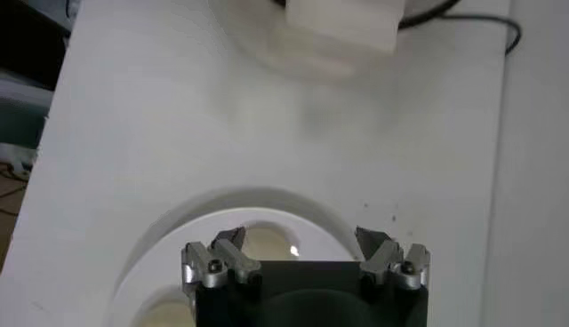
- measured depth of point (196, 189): 13.8 inches
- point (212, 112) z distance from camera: 14.2 inches
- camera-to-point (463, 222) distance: 15.6 inches
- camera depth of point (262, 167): 14.3 inches
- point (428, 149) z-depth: 15.6 inches
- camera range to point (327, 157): 14.8 inches
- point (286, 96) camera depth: 14.7 inches
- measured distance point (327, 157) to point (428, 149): 5.6 inches
